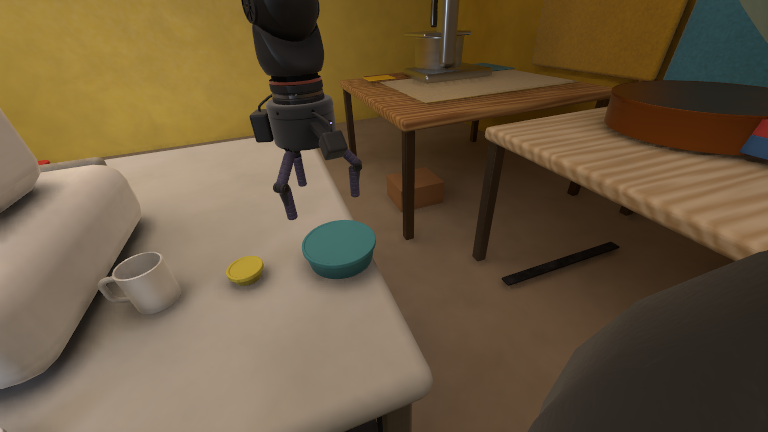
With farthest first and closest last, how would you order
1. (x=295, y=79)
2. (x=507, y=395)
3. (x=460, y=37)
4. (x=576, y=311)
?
(x=460, y=37), (x=576, y=311), (x=507, y=395), (x=295, y=79)

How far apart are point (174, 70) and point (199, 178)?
319.5 centimetres

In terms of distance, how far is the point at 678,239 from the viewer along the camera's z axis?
6.098ft

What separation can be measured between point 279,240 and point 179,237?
0.908 ft

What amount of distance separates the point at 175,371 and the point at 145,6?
159.75 inches

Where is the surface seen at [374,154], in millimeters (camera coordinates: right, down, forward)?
(-102, -660, 3244)

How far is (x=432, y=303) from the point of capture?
60.31 inches

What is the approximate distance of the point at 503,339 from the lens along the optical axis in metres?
1.346

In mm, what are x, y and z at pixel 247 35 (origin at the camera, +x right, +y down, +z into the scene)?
(-1559, -2061, 3451)

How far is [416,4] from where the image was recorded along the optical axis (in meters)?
3.888

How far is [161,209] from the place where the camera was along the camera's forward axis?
92.8cm

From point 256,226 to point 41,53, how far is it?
13.249 feet

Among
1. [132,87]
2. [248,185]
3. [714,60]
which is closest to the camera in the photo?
[248,185]

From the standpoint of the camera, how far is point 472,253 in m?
1.837

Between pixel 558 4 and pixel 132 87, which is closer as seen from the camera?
pixel 558 4

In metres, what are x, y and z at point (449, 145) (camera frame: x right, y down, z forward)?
(0.730, -0.785, 3.367)

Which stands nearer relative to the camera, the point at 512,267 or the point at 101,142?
the point at 512,267

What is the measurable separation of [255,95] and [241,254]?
3.671m

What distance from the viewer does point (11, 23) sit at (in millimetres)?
2805

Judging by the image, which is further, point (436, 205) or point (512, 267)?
point (436, 205)

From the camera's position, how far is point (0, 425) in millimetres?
431

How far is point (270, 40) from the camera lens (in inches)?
12.59

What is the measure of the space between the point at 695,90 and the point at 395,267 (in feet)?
5.051
